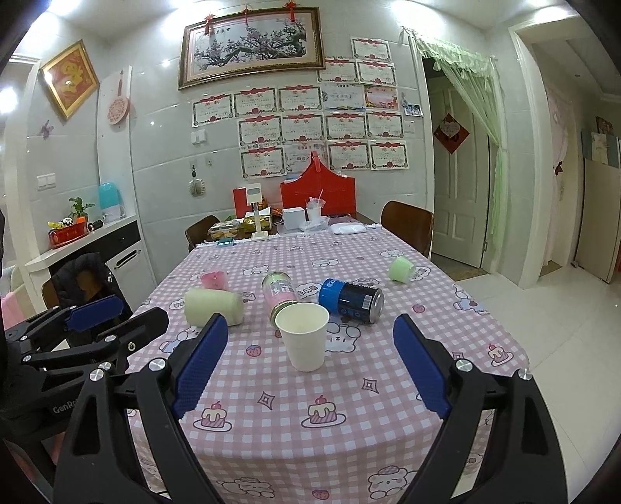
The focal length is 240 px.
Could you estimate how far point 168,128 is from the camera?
123.6 cm

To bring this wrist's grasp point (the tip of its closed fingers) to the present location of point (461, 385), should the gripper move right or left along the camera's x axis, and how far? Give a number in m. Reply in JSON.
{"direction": "right", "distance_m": 0.051}

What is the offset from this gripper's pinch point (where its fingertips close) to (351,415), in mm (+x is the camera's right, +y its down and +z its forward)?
(51, 169, 117)

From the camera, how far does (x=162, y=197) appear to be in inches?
54.77

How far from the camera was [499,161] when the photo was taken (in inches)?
59.87

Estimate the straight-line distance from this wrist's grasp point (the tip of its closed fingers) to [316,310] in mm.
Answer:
221

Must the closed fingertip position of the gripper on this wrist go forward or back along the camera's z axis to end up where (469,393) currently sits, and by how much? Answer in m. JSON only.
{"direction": "back", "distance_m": 0.073}

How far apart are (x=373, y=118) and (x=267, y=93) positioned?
2.305 ft

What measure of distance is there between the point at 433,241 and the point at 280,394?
2648mm

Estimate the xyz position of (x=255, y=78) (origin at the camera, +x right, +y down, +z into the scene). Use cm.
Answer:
(-34.4, -110.6, 119.9)

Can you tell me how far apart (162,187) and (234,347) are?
145.3cm

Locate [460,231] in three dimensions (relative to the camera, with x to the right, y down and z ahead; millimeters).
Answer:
(1570, -216, 2155)

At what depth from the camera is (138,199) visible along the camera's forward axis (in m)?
1.370

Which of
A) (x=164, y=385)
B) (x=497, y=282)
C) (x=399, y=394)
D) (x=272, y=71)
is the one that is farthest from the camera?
(x=497, y=282)

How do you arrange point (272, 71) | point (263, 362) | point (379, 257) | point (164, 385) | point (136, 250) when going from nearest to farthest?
point (164, 385) < point (263, 362) < point (379, 257) < point (272, 71) < point (136, 250)

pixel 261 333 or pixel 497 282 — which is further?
pixel 497 282

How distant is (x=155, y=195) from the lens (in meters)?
1.379

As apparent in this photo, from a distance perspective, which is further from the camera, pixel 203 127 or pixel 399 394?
pixel 203 127

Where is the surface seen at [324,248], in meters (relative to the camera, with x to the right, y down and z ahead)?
(0.049, -0.012, 0.833)

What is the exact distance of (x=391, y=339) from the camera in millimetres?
376

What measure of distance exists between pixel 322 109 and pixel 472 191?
1661 mm

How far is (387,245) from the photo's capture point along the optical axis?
804 millimetres

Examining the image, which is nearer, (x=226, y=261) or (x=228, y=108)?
(x=226, y=261)

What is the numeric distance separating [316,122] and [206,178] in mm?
782

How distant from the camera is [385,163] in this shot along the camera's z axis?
1468 millimetres

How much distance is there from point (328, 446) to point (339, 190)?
1.236m

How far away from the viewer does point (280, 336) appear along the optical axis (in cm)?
41.5
